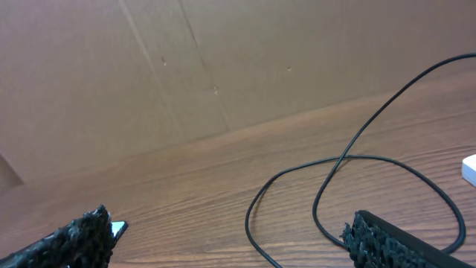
Query: gripper to the white adapter: go left or go right?
Result: right
Query: How far is the white adapter in front of your fingers, counting only the gripper's forward direction? No need to be exact.
Result: 0.17 m
